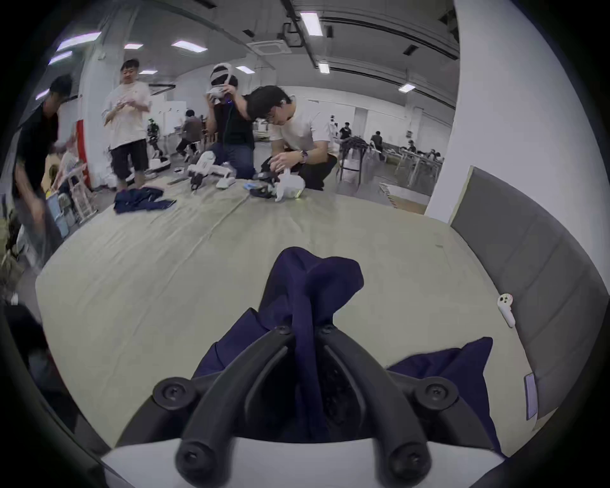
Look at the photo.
Looking at this photo, is the surface at column 328, row 188 farther from the camera than the surface at column 225, row 114? (Y/N) Y
Looking at this photo, is the surface at column 219, row 290 farther from the camera than the surface at column 365, row 90? (Y/N) N
Looking at this photo, is the surface at column 160, row 167 farther from the camera than the surface at column 429, row 300? (Y/N) Y
Say the depth of the surface at column 311, row 186. Approx. 1.109 m
